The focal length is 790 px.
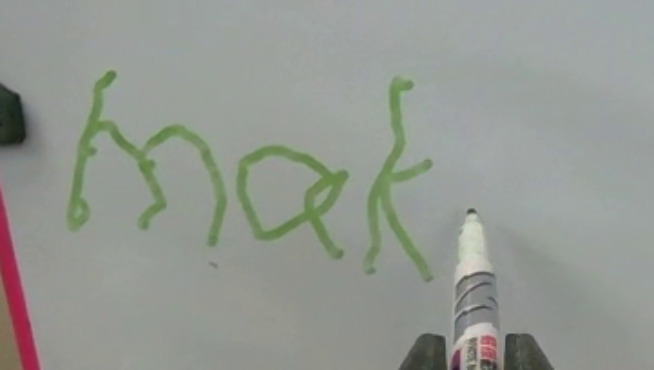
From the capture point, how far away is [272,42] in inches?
9.07

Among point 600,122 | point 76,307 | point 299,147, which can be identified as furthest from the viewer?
point 76,307

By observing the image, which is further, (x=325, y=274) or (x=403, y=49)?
(x=325, y=274)

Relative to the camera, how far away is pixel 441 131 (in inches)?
8.92

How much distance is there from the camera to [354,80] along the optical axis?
0.228 meters

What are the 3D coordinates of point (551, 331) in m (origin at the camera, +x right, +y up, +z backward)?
(0.070, -0.045, -0.237)

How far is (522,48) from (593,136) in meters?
0.032

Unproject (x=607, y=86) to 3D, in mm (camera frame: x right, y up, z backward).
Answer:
(77, 28, -211)

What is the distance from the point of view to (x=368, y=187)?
23.7cm

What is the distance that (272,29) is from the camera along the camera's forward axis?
0.753 ft

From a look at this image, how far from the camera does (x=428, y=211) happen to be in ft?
0.769

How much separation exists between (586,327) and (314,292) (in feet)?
0.283

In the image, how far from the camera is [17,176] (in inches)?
10.27

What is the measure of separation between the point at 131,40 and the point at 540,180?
4.79 inches

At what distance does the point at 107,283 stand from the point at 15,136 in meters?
0.051

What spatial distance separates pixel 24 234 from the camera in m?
0.266

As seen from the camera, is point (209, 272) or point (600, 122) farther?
point (209, 272)

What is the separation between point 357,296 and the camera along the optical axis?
0.814 feet

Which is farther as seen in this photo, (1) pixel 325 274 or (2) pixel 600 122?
(1) pixel 325 274

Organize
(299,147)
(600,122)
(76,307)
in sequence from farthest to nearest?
(76,307)
(299,147)
(600,122)

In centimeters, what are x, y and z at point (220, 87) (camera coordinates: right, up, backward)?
(-2.9, 2.7, -23.8)

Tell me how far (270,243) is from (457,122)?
2.73 inches

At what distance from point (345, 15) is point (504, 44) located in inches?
1.74
